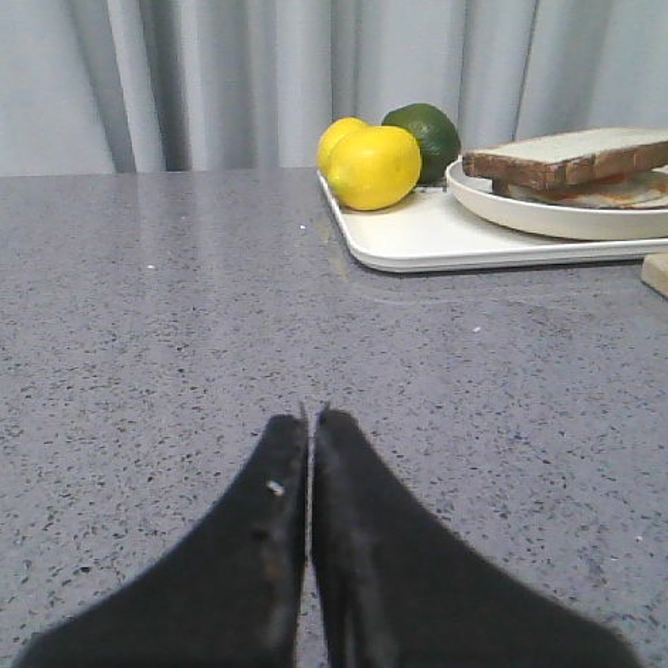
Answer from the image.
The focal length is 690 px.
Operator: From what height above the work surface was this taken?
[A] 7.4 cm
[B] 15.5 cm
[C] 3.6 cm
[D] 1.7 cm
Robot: B
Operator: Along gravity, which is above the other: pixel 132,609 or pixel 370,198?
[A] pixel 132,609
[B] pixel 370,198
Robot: A
